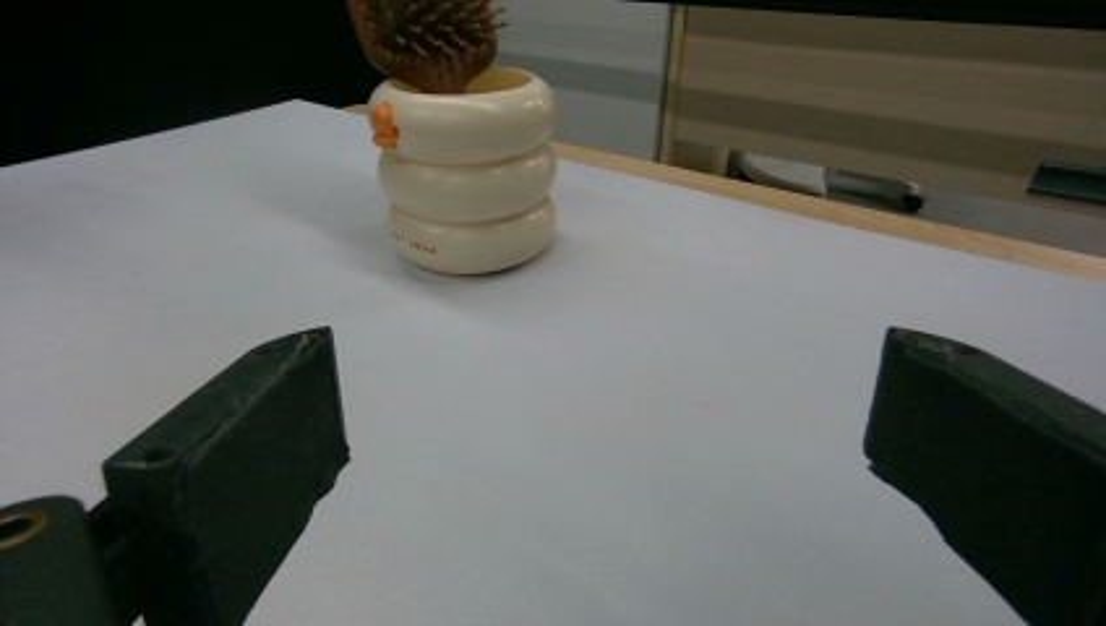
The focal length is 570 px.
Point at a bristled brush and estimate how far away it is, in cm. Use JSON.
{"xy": [429, 37], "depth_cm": 29.6}
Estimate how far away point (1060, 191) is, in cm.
111.7
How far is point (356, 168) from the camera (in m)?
0.475
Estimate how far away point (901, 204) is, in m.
1.873
